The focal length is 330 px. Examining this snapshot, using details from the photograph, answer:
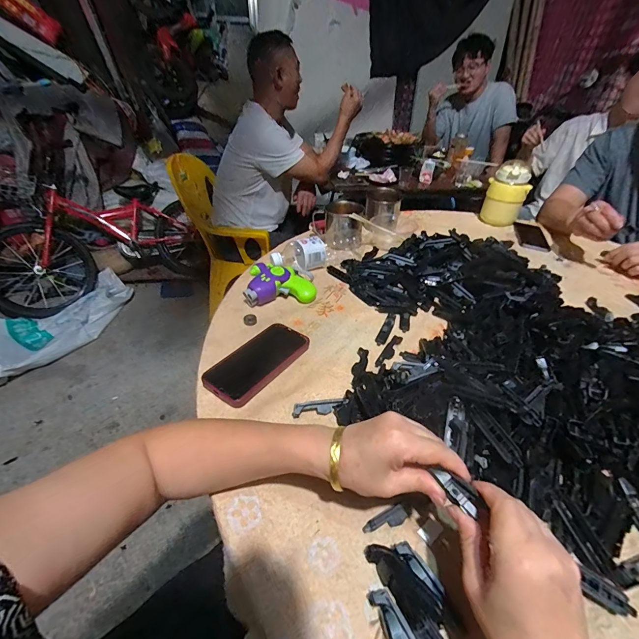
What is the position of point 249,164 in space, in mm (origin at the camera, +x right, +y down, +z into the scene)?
(-271, -605, 1293)

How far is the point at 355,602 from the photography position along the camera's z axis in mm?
290

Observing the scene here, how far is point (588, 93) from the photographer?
193.0cm

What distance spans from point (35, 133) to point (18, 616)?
191.7cm

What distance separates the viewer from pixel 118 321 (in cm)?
160.6

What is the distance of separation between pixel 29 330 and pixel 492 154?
235.9 centimetres

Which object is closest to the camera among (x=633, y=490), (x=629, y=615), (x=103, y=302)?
(x=629, y=615)

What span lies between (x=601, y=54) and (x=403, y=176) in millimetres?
1663

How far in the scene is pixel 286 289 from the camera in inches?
24.21

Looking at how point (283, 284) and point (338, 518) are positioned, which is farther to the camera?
point (283, 284)

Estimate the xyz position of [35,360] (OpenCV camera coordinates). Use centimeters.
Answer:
(-110.9, 16.0, 129.6)

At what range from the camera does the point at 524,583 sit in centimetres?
20.4

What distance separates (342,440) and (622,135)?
1.153 m

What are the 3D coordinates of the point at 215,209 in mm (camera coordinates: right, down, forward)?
(-466, -492, 1486)

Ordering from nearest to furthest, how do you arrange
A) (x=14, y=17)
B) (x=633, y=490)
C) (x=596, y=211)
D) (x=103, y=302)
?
(x=633, y=490), (x=596, y=211), (x=14, y=17), (x=103, y=302)

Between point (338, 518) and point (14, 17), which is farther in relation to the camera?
point (14, 17)

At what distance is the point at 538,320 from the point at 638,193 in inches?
29.33

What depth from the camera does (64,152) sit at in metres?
1.547

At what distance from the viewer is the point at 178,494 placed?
326 millimetres

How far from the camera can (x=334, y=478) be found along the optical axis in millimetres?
290

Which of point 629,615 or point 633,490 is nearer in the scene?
point 629,615

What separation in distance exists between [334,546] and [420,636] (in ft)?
0.304

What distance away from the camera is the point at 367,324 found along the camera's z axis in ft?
1.888
